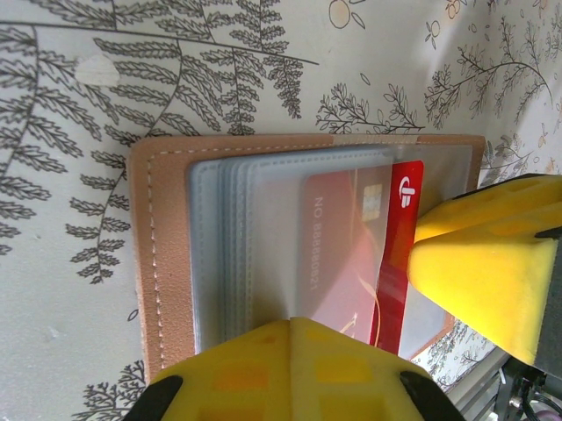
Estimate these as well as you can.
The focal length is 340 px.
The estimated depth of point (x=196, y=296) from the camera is 80 millimeters.
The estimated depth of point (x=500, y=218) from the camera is 108 millimeters.
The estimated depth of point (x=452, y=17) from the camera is 133 millimeters.
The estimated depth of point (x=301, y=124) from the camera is 98 millimeters.
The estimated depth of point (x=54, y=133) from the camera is 62 millimeters.
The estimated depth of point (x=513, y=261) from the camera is 89 millimeters.
